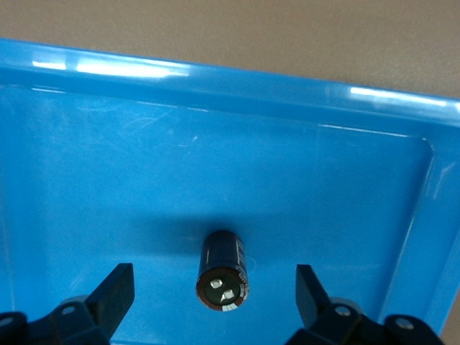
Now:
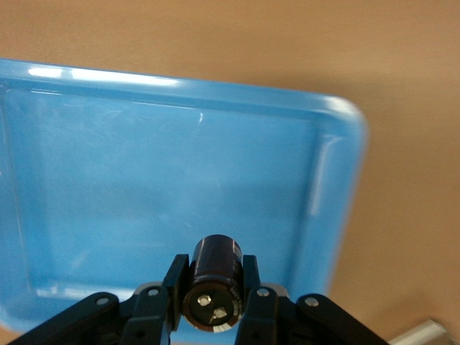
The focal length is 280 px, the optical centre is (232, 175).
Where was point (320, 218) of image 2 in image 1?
[421, 269]
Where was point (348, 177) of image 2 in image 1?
out of view
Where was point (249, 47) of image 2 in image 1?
[341, 32]
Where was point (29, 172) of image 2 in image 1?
[26, 200]
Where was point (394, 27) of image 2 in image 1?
out of view
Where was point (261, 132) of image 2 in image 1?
[347, 151]
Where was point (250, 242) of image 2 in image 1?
hidden
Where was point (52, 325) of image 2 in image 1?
on the gripper
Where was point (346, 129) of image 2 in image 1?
out of view
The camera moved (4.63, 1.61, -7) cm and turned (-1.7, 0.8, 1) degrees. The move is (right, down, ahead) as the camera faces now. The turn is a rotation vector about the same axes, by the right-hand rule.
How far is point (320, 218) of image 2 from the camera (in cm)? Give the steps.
Match in image 1: (421, 269)
Lens distortion: small
Corrected for the turn = (421, 269) rotated by (1.7, -0.8, -1) degrees = (415, 256)
Disparity in x = 415 - 320 = 95 px
Pixels from centre = 415 - 232 = 183 px
Depth = (focal length · move right - pixels from centre · move ahead) / disparity = (280 · 4.63 - 183 · (-7)) / 95 = (1296.4 - (-1281)) / 95 = 2577.4 / 95 = 27.1 cm
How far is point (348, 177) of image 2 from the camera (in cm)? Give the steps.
Match in image 1: out of view, so can't triangulate
Depth by eye ≈ 23.7 cm
